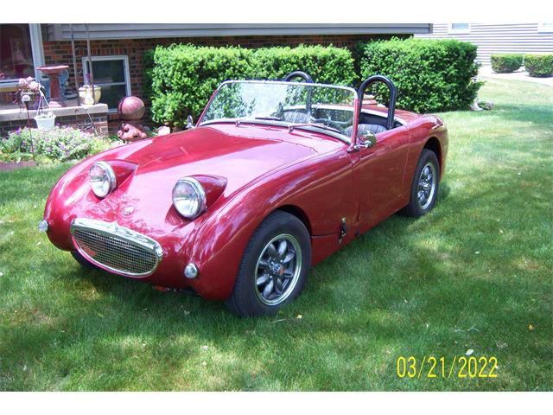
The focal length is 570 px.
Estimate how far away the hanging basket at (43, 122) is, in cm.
789.8
